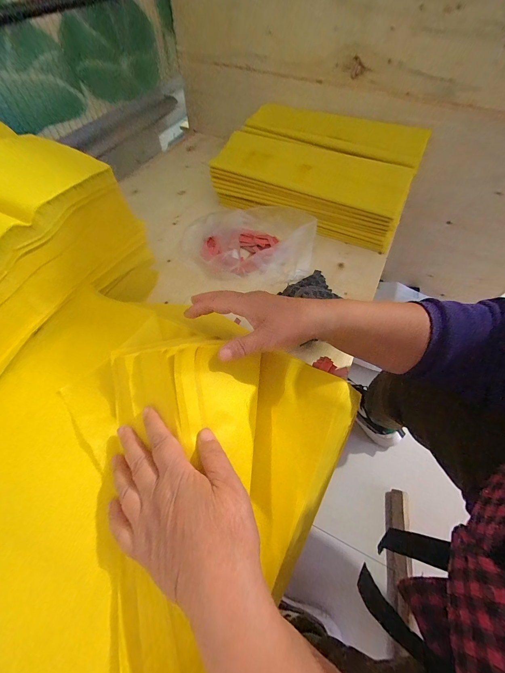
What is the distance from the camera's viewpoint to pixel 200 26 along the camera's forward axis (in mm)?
632

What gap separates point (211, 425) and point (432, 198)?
74.5cm

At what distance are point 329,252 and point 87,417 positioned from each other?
1.515 ft

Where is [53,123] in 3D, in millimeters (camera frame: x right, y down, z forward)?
(-359, -384, 473)

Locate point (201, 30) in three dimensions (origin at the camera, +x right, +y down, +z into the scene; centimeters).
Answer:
(-12.5, -74.9, 64.1)

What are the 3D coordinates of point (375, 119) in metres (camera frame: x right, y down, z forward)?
(0.281, -0.497, 0.600)

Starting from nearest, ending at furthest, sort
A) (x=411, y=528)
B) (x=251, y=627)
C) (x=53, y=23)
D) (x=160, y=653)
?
(x=251, y=627)
(x=160, y=653)
(x=53, y=23)
(x=411, y=528)

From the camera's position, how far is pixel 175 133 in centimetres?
80.8

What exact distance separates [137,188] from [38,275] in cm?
43.7

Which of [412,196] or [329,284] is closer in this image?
[329,284]

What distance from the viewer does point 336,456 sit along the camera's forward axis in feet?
0.986

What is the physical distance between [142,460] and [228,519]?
89 mm

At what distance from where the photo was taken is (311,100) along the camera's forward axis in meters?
0.637

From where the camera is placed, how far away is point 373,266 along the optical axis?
500mm

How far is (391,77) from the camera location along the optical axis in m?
0.519

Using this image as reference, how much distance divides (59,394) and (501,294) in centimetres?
101.8

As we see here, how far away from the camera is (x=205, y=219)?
45.1cm

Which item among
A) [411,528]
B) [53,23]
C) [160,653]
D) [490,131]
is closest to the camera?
[160,653]

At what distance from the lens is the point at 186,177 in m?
0.643

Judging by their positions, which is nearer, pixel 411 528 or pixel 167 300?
pixel 167 300

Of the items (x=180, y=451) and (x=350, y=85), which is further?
(x=350, y=85)

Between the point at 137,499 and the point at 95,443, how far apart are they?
0.081 m

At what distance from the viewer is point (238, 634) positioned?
0.150 metres
